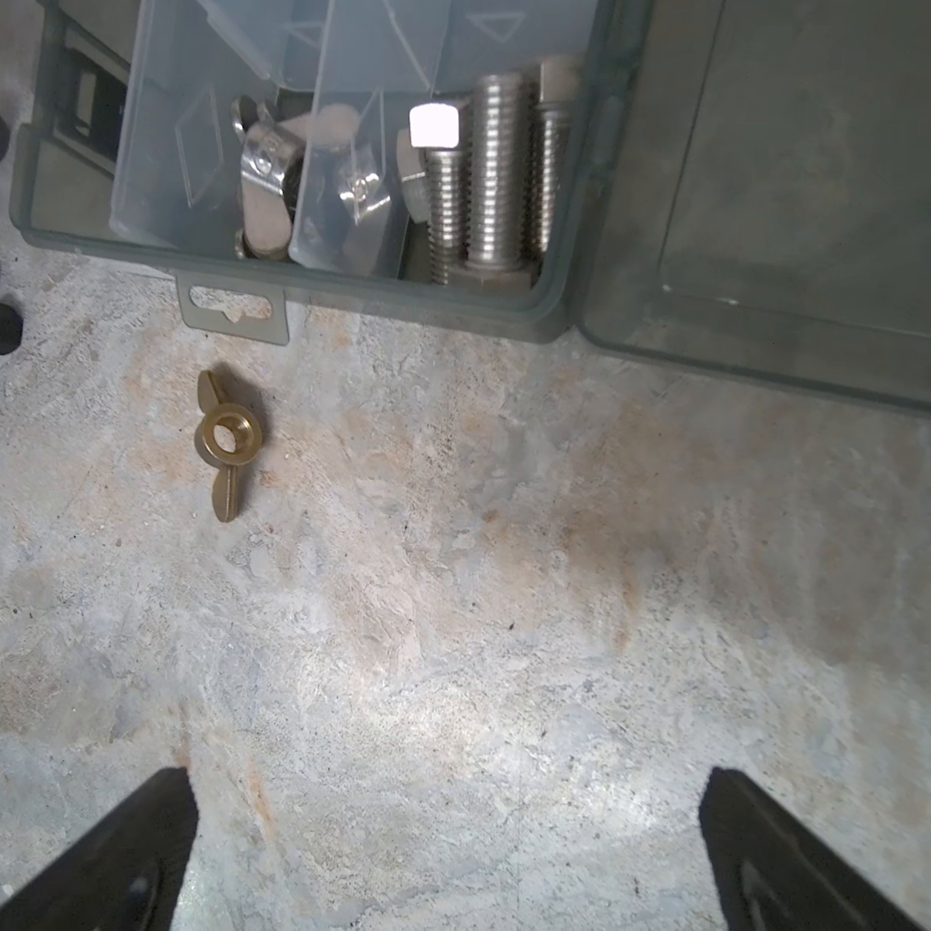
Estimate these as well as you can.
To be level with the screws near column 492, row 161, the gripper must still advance 9.2 centimeters.
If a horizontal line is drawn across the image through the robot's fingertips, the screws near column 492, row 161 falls above it.
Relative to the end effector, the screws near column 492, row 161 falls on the right.
